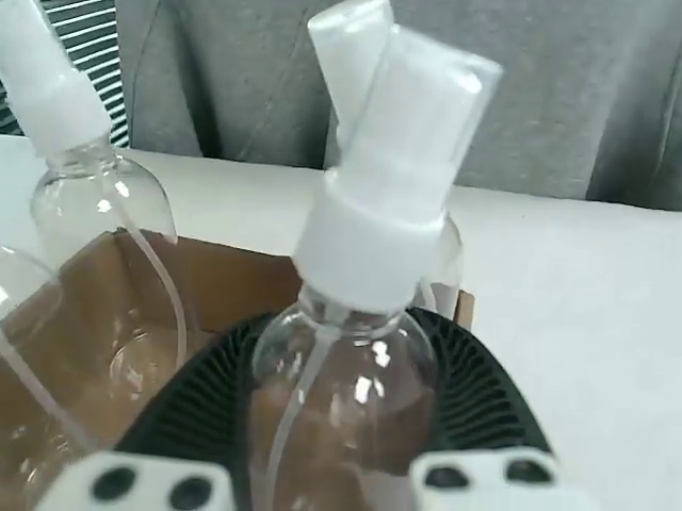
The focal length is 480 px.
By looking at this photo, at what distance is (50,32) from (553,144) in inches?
11.85

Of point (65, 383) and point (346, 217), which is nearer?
point (346, 217)

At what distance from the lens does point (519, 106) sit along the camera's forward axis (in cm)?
32.2

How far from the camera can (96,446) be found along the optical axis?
17.7 centimetres

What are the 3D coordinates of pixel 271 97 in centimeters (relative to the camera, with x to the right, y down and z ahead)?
(-6.2, -12.5, 38.0)

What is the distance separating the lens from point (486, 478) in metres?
0.074

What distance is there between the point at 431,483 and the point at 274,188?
0.292 meters

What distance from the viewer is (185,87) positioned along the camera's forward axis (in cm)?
40.1

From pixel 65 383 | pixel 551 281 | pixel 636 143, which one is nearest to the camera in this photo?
pixel 65 383

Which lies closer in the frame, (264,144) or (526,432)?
(526,432)

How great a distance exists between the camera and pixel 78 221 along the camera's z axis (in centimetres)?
14.9

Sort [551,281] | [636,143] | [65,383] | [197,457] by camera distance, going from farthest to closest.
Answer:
[636,143] > [551,281] > [65,383] > [197,457]

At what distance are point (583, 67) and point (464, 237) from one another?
13.2cm

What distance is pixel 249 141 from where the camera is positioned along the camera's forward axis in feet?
1.342

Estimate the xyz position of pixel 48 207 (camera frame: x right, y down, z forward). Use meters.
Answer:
(-0.092, -0.015, 0.147)

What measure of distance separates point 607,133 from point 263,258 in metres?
0.294

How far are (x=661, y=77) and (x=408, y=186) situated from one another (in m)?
0.351

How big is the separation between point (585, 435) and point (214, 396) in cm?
16.2

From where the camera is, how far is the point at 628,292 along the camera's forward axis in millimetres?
265

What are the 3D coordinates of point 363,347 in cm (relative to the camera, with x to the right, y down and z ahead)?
(0.3, 1.9, 9.8)

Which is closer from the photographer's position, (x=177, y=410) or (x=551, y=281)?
(x=177, y=410)

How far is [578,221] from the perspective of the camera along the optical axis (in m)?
0.320

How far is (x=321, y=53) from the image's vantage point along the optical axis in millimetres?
102
